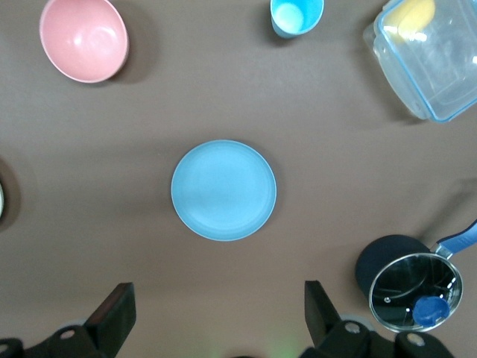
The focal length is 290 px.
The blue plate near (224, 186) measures 20 centimeters across.
